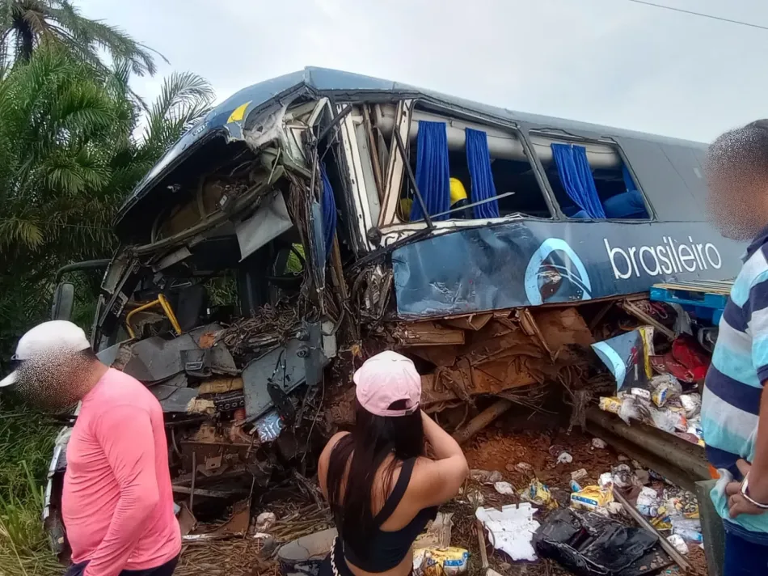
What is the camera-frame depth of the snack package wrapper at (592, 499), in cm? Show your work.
Opposite edges: (570, 495), (614, 499)
Physical size across the view ≈ 31.5 cm
Apparent size = √((614 − 570)² + (499 − 495)²) = 44 px
Focal length ≈ 560 px
Distance = focal length × physical size ÷ apparent size = 560 × 31.5 ÷ 44 = 400.9 cm
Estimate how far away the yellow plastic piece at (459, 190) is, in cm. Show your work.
Opposite edges: (451, 177), (452, 205)
Physical size across the view ≈ 26.5 cm
Apparent size = √((452 − 451)² + (205 − 177)²) = 28 px
Distance = focal length × physical size ÷ apparent size = 560 × 26.5 ÷ 28 = 530.0 cm
